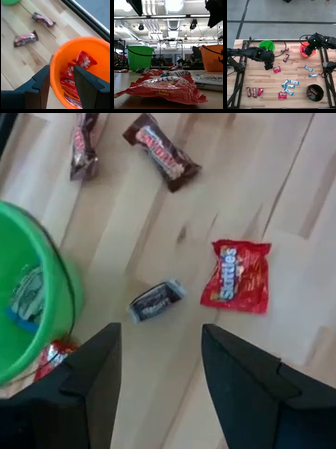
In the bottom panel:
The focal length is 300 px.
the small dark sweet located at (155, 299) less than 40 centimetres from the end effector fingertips yes
